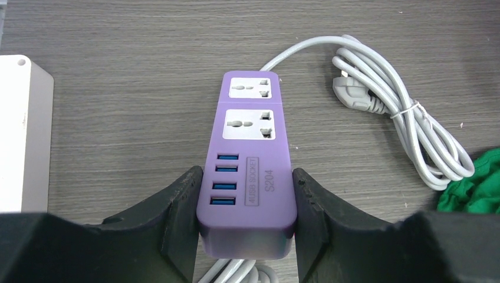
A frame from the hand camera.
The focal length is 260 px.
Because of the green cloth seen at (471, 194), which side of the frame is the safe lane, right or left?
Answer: left
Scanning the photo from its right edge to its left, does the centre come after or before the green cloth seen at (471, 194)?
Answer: after
